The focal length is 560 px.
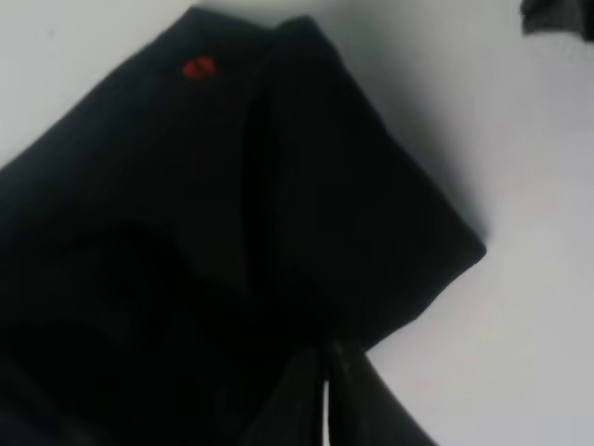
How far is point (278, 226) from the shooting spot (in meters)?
0.273

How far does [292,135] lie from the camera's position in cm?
27.7

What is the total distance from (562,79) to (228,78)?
16.3 centimetres

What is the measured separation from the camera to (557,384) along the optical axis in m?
0.287

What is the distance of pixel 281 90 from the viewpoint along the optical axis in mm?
277

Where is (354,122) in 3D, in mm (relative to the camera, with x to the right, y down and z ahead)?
(28, -48, 276)

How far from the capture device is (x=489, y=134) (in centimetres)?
28.1

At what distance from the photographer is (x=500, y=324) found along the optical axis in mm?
286

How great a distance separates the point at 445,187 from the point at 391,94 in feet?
0.176

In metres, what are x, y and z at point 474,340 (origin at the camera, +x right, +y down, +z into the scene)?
(0.090, 0.061, 0.286)

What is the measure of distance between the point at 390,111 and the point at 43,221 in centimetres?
17.7

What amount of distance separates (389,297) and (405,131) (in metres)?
0.082

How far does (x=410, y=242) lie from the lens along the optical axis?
0.275 m

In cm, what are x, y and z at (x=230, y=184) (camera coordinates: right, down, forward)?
(-3.2, -1.7, 27.4)

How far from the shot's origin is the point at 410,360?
0.937 ft

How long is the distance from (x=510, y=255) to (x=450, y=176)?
0.050 m

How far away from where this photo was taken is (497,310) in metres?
0.286

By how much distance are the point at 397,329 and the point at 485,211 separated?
7.4 centimetres
